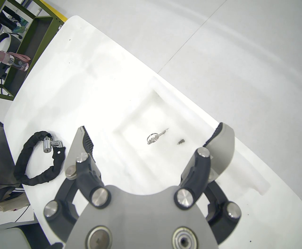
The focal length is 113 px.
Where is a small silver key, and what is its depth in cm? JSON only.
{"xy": [156, 137], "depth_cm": 23.2}
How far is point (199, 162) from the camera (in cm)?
7.5
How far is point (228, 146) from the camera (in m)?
0.073
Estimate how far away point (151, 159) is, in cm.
23.2
